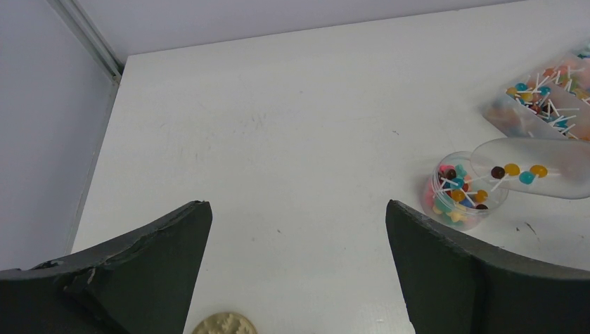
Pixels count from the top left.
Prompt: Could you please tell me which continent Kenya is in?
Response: Kenya is in Africa.

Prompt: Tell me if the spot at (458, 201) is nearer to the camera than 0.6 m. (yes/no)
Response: Yes.

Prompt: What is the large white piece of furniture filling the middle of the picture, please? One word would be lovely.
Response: Table

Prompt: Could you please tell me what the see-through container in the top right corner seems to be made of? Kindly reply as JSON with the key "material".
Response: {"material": "plastic"}

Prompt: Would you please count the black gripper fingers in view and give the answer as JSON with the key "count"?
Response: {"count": 2}

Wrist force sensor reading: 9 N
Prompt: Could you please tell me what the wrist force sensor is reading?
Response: It reads 9 N.

